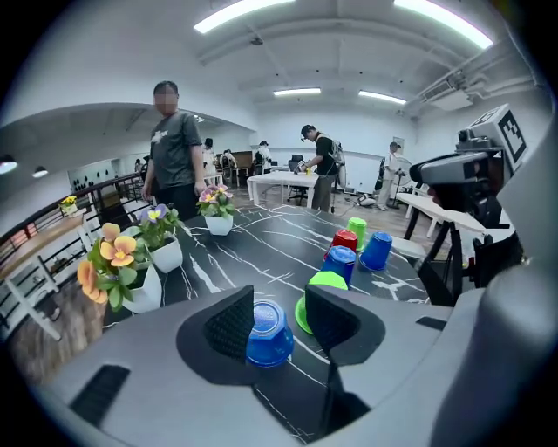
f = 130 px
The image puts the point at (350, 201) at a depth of 343 cm.
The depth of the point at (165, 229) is 21 cm.
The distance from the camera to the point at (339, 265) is 20 cm.
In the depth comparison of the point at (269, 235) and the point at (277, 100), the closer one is the point at (269, 235).
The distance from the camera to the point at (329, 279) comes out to 16 cm.
